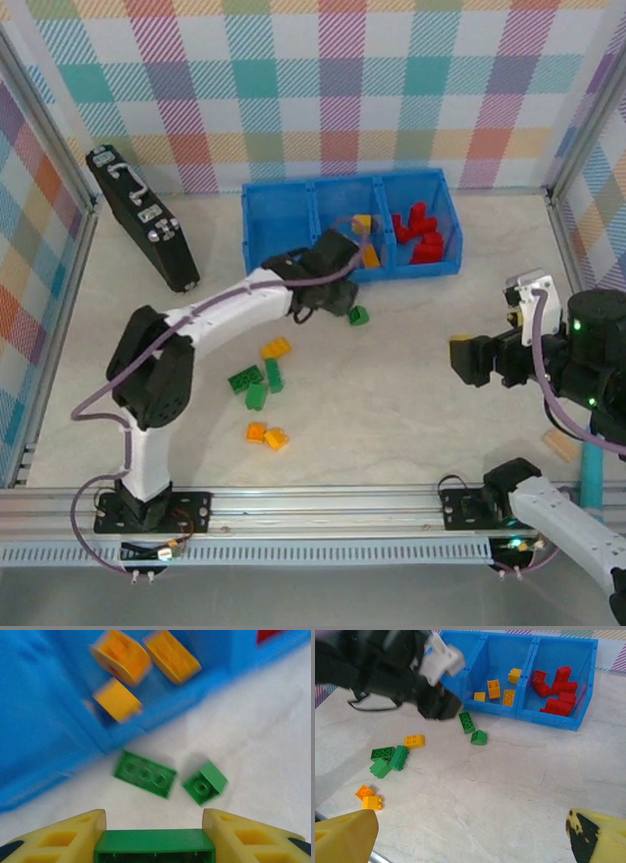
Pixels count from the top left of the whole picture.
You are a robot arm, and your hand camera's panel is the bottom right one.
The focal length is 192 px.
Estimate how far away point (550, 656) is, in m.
0.55
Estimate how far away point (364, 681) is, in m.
0.25
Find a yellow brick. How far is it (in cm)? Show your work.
Pixel: (414, 740)
Edge pixels: (403, 743), (425, 740)
Apparent size = √((425 − 403)² + (743 − 740)²) = 22 px
True size ≈ 6.0 cm
Depth = focal length × true size / apparent size = 192 × 6.0 / 22 = 52.4 cm
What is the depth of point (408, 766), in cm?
51.8
